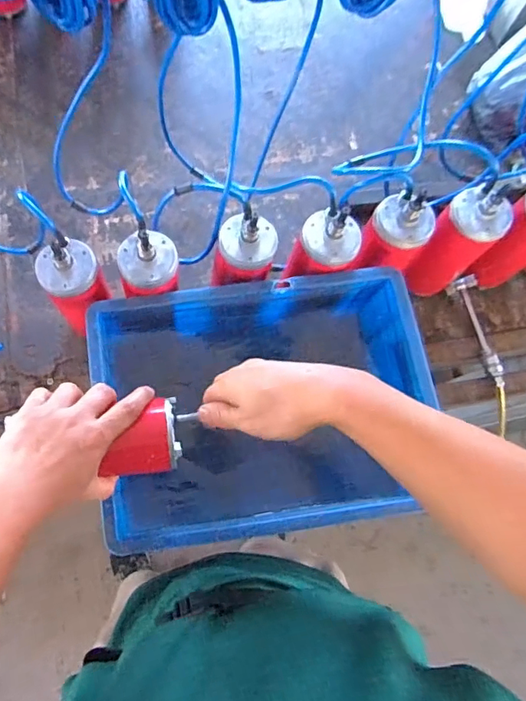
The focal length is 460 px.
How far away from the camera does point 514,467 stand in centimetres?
35.2

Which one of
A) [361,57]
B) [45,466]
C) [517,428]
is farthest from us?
[517,428]

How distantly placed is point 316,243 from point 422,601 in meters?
1.16

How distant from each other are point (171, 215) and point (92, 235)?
13.7 cm

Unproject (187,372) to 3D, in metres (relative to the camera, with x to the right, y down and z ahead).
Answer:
(-0.108, 0.031, 0.626)

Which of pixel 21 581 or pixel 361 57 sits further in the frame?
pixel 21 581

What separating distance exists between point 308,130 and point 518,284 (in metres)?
0.43

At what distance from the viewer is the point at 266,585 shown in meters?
0.47

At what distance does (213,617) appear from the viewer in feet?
1.29

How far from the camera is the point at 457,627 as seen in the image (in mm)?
1297

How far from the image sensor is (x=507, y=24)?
0.94 m

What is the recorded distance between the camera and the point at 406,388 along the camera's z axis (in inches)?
24.51

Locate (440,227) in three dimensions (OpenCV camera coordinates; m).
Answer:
(0.249, -0.179, 0.740)

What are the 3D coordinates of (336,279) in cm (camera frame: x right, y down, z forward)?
(8.8, -9.0, 62.2)

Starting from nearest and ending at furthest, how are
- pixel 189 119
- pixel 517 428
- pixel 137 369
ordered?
pixel 137 369, pixel 189 119, pixel 517 428

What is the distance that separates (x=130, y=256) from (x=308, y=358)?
0.28 meters

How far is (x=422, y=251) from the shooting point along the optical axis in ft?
2.52

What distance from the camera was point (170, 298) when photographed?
577mm

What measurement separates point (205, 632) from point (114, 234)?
1.944ft

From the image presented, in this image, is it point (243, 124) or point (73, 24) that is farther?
point (243, 124)

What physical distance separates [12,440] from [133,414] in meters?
0.11

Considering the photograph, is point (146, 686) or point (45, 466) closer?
point (146, 686)

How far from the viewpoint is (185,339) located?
62.2cm
